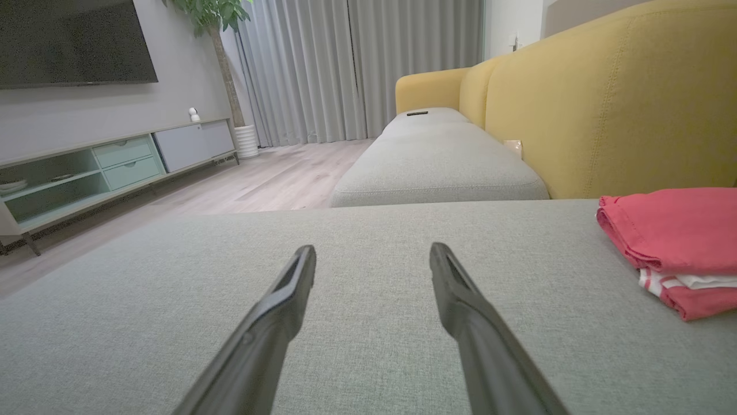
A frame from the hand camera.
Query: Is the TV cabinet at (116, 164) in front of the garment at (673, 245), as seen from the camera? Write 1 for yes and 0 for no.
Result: 0
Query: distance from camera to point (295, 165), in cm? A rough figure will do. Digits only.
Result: 279
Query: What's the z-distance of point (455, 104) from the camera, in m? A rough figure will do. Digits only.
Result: 2.65
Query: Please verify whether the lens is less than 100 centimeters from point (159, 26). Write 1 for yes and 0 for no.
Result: 0
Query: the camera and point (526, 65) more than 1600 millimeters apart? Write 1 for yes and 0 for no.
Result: 0
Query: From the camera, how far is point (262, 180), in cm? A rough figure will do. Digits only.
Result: 236
